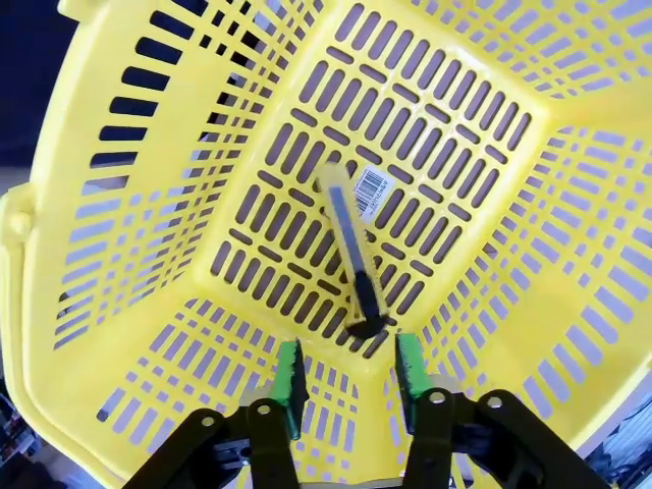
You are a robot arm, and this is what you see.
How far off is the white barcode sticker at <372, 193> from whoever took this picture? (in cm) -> The depth is 27.0 centimetres.
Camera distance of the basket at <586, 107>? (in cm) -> That's 19.0 centimetres.
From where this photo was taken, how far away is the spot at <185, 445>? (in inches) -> Roughly 3.4 inches.
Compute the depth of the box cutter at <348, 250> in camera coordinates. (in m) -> It's about 0.274 metres away.
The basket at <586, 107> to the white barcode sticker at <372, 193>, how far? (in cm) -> Approximately 17.0 centimetres.
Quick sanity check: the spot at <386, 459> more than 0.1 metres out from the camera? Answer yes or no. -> yes
